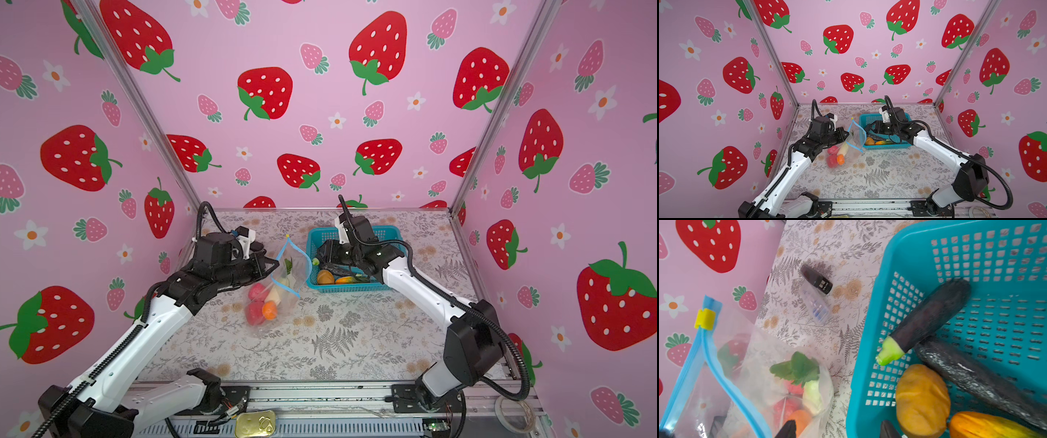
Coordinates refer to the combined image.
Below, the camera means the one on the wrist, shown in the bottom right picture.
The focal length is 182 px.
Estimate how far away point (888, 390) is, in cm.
25.0
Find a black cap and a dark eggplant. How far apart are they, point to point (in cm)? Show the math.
Black cap: at (816, 279), depth ~ 40.8 cm
Dark eggplant: at (929, 316), depth ~ 22.9 cm
Gap across the image ~ 18.5 cm
Depth gap = 40.8 - 22.9 = 17.9 cm
Distance = sqrt(gap across the image**2 + depth gap**2) = sqrt(18.5**2 + 17.9**2) = 25.7 cm
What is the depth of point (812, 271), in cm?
42.3
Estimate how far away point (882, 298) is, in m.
0.230
